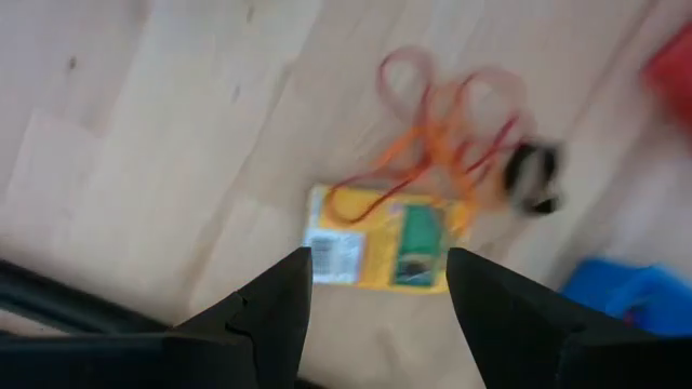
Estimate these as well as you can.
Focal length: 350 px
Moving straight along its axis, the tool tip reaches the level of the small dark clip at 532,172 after 14.1cm.
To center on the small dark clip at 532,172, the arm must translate right.
